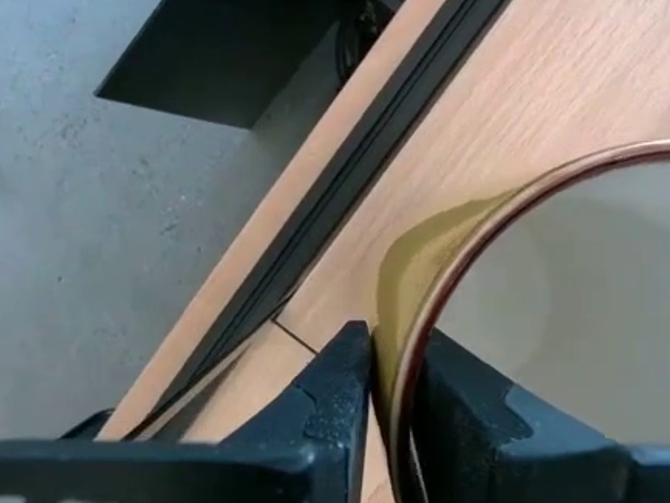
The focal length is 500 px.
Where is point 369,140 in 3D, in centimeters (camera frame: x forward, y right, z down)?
(21.5, 1.5, -4.8)

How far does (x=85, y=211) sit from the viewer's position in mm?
1040

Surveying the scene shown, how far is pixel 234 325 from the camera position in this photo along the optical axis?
229 mm

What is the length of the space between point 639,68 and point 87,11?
43.66 inches

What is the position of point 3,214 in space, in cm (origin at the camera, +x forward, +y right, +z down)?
(106.5, -70.8, -7.9)

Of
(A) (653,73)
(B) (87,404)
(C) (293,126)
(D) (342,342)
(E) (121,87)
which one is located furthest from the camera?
(B) (87,404)

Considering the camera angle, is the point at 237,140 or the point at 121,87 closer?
the point at 121,87

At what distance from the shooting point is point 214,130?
3.241ft

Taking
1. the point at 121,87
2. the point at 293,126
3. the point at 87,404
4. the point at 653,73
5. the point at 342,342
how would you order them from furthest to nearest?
the point at 87,404 > the point at 293,126 > the point at 121,87 > the point at 653,73 > the point at 342,342

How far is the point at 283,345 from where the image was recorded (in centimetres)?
22.3

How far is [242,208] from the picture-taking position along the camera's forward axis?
992 mm

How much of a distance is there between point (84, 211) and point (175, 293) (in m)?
0.26

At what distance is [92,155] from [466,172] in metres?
1.01

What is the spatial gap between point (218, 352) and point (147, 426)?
0.181 feet

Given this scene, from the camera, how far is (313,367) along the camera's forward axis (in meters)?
0.08

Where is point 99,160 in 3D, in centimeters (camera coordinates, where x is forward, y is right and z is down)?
(102.5, -48.2, -18.7)

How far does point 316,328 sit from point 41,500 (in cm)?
17.7

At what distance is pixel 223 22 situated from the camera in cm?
48.4

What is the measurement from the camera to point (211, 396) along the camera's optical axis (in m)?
0.24

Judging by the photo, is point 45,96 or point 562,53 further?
point 45,96

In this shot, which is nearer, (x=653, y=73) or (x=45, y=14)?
(x=653, y=73)

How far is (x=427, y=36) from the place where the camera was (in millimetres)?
212

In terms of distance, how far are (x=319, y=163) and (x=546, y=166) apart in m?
0.09
